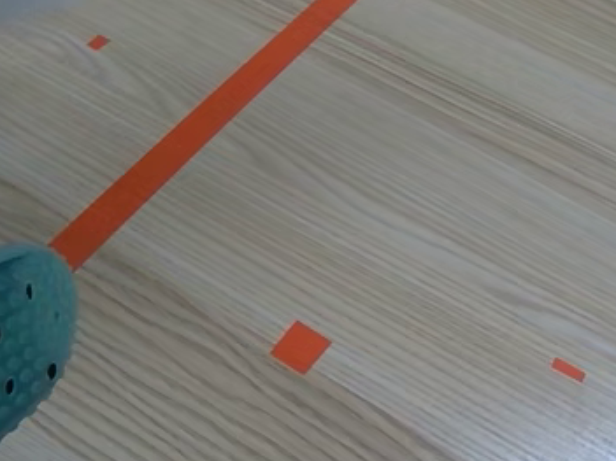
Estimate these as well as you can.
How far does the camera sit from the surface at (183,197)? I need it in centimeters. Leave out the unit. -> 35.4
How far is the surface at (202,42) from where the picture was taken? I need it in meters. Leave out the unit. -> 0.413
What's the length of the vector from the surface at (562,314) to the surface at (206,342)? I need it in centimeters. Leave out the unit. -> 16.7
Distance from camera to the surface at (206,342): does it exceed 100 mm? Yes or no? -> Yes.
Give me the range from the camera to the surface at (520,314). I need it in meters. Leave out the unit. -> 0.318
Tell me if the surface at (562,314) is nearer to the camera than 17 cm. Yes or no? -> No.
